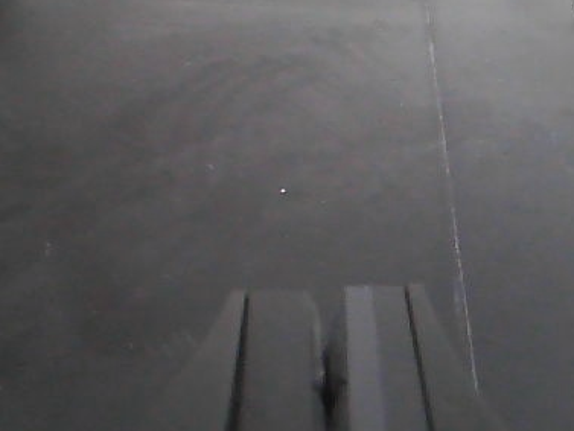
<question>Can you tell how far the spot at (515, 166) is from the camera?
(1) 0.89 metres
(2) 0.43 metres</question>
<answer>2</answer>
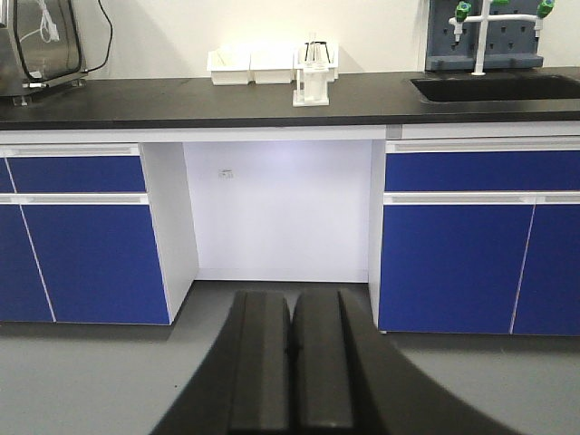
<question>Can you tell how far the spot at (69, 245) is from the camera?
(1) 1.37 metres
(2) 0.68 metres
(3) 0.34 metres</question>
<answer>1</answer>
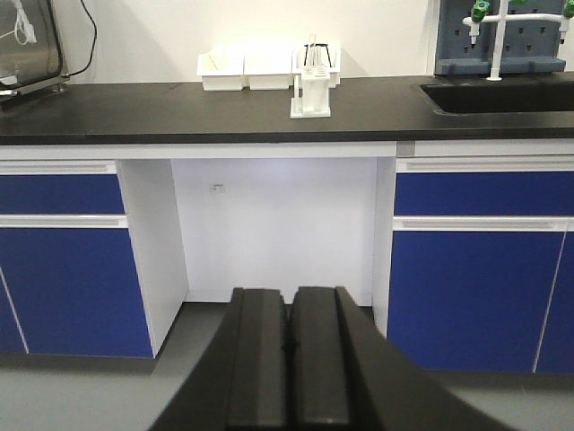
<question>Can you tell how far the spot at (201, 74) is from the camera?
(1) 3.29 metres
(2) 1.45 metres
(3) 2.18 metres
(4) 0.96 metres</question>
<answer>2</answer>
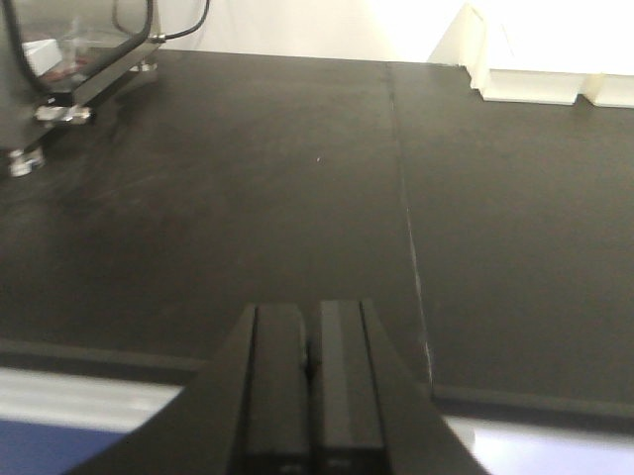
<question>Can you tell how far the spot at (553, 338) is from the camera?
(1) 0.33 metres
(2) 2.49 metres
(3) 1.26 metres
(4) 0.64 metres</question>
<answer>1</answer>
